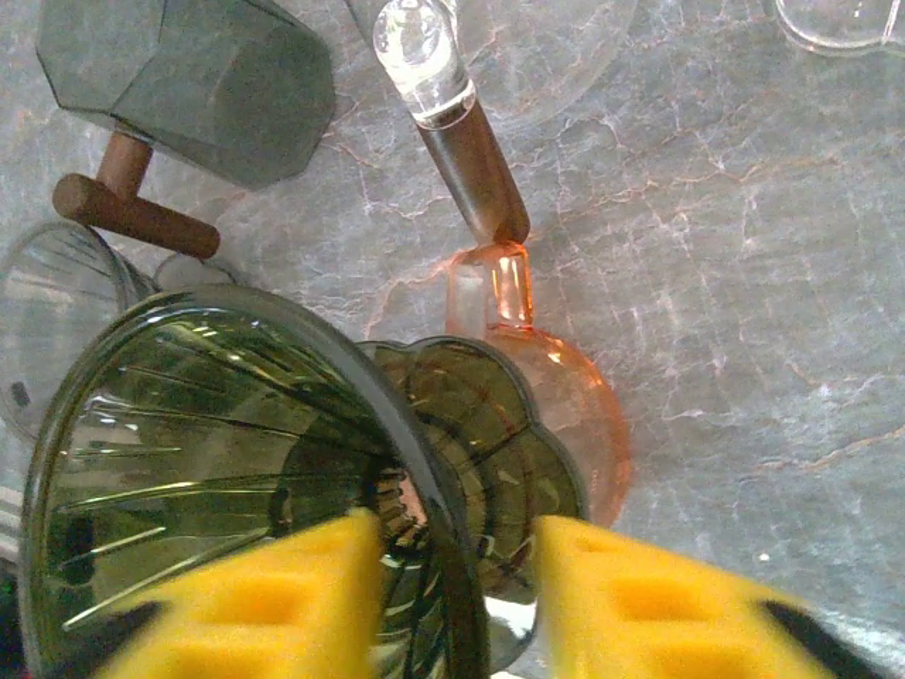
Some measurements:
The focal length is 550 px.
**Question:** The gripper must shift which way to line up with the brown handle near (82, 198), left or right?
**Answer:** Left

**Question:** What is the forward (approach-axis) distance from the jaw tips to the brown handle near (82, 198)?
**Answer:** 15.7 cm

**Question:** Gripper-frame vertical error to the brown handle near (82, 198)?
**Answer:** Up by 2.5 cm

